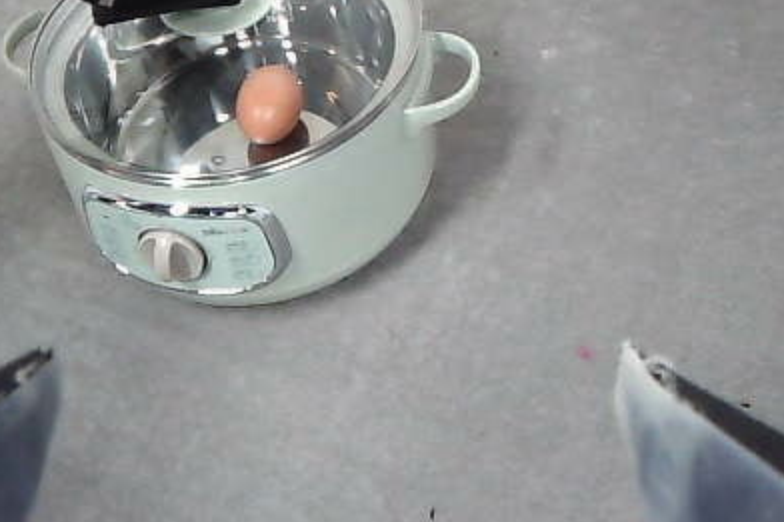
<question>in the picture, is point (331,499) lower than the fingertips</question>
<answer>yes</answer>
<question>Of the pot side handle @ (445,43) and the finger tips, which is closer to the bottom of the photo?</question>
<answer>the finger tips</answer>
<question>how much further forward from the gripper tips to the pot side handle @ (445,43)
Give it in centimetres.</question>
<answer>42.6</answer>
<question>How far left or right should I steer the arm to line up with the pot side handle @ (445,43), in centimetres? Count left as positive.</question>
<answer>-5.5</answer>
